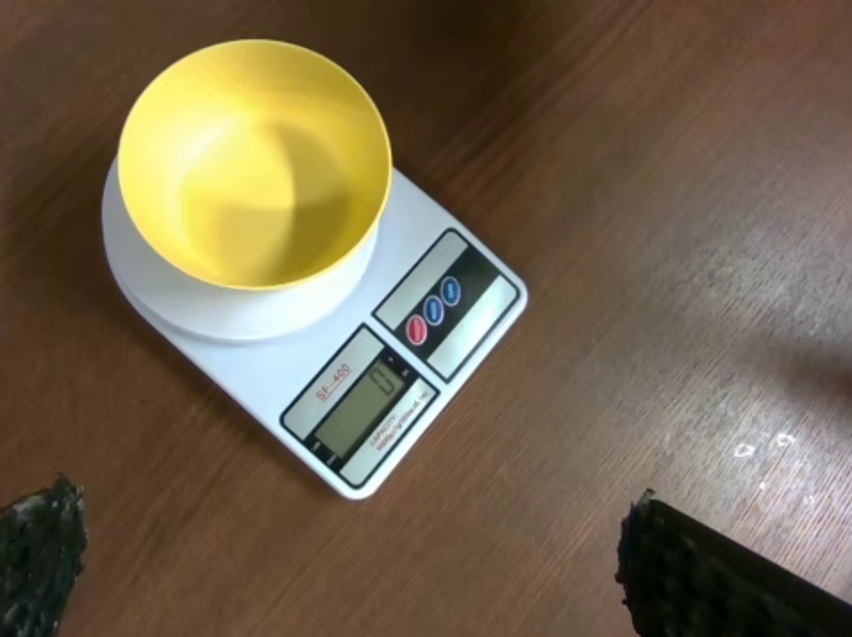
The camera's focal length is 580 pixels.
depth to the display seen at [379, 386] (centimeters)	31
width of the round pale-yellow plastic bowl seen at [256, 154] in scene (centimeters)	12
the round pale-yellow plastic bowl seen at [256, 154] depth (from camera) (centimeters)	30
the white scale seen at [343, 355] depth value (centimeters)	30
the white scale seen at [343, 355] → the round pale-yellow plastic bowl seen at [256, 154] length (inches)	4
